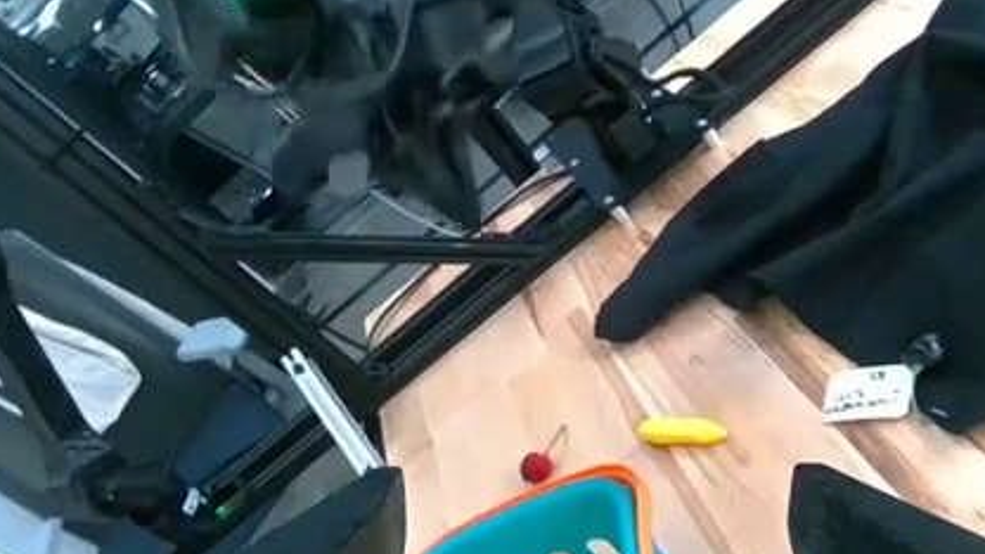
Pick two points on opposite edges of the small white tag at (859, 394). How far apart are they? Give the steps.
Physical span: about 4.7 cm
Edge pixels: (828, 397), (913, 390)
Apparent span = sqrt((913 - 828)^2 + (397 - 390)^2) = 85 px
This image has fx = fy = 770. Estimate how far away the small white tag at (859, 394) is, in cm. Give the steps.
Depth = focal length * physical span / apparent span = 770 * 4.7 / 85 = 42.6 cm
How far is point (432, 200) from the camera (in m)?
0.496
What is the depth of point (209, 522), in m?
0.816
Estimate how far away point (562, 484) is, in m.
0.420
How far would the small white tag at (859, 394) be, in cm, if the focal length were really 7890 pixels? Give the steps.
Depth = focal length * physical span / apparent span = 7890 * 4.7 / 85 = 436.3 cm
